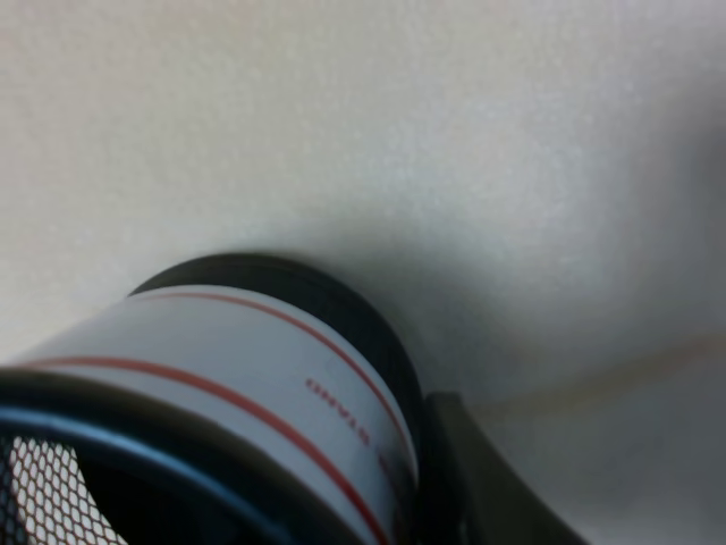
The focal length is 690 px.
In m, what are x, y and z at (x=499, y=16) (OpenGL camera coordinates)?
(0.032, 0.058, -0.160)

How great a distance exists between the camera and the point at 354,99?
0.16 metres

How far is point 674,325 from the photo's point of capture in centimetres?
17.2

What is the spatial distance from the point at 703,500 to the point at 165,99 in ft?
0.56

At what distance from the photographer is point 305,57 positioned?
16.2 centimetres

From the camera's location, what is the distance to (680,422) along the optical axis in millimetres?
177

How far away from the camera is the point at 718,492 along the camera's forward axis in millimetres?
181

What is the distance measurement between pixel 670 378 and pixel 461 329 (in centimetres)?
5.4

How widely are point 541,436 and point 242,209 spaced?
9.5 centimetres

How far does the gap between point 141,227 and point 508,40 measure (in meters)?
0.10

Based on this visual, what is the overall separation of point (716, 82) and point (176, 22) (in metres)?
0.13

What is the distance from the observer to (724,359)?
0.17 meters

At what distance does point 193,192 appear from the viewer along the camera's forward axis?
0.17 m

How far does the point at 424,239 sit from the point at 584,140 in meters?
0.04

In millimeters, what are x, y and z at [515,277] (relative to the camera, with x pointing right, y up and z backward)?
(38, -2, -170)

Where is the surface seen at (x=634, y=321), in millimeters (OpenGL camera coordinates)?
(67, -13, -172)

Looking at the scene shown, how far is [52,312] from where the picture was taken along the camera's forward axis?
175 millimetres

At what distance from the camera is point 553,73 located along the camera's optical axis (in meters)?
0.16
